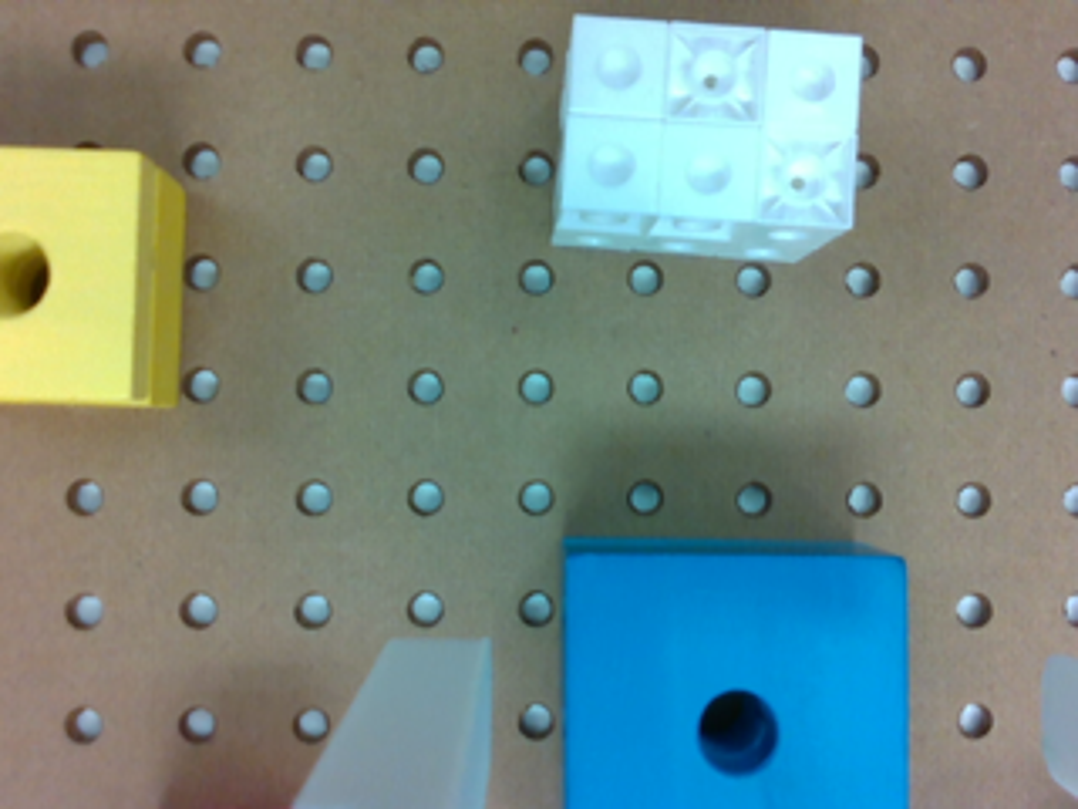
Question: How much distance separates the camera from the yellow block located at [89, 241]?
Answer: 0.21m

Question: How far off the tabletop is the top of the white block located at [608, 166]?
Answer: 0.04m

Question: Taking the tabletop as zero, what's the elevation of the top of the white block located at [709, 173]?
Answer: 0.04m

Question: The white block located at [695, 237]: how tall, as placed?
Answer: 0.03m

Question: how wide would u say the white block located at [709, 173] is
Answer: 0.02m

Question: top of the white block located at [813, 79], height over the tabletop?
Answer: 0.04m

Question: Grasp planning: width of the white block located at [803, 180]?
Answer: 0.02m

